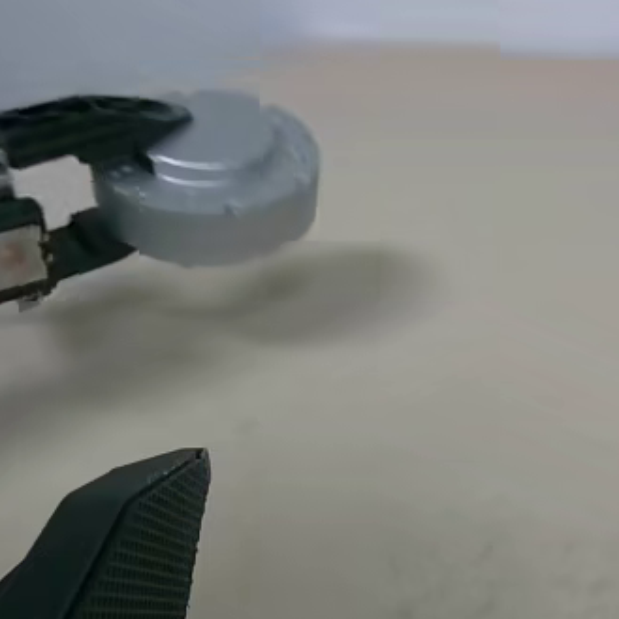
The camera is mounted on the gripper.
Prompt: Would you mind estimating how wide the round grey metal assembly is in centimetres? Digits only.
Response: 8

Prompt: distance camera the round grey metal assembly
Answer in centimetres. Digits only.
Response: 27

